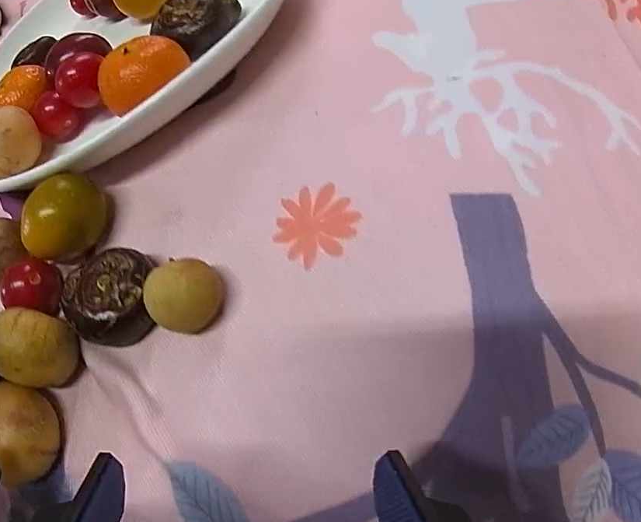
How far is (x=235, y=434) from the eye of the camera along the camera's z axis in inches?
6.00

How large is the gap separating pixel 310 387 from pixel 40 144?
19.6cm

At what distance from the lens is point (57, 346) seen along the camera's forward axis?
0.162 metres

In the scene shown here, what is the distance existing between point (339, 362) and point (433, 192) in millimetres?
70

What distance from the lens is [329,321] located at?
161 millimetres

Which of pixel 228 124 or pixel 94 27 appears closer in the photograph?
pixel 228 124

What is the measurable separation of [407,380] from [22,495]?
172mm

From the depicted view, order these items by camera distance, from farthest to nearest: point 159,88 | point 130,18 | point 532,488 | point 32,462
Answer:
point 130,18 → point 159,88 → point 32,462 → point 532,488

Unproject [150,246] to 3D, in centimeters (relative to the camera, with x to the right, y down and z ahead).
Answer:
(-7.2, -0.7, 19.6)

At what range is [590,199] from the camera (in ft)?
0.502

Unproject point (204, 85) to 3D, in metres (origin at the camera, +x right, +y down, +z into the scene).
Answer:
(-0.049, -0.080, 0.201)

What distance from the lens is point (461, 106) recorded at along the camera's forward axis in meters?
0.183

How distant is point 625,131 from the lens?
0.520 ft

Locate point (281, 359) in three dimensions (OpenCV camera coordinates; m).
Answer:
(-0.013, 0.033, 0.160)

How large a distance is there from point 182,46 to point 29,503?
232 millimetres

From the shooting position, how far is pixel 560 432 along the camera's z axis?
0.127m

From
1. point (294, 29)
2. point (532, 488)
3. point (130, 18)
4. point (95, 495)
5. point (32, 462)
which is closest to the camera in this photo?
point (95, 495)

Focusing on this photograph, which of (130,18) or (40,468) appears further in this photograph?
(130,18)

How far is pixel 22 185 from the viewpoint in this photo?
19.4 cm

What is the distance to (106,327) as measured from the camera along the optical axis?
165mm

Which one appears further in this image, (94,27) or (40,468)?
(94,27)

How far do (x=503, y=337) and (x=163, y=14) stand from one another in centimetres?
22.3

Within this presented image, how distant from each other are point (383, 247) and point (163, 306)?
0.079 metres
